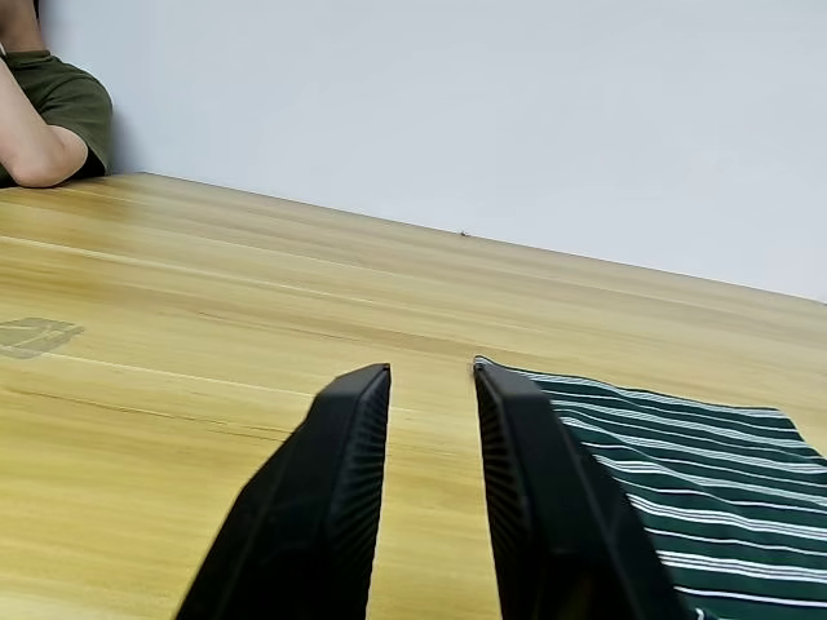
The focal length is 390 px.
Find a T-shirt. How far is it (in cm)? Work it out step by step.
Pixel: (70, 100)
Opposite edges: (40, 52), (109, 164)
Span in pixels = √((109 - 40)² + (164 - 52)²) = 132 px
Physical span ≈ 20.7 cm
Depth = focal length · physical span / span in pixels = 390 · 20.7 / 132 = 61.2 cm
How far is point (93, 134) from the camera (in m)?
0.629
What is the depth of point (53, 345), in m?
0.261
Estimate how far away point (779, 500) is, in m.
0.253
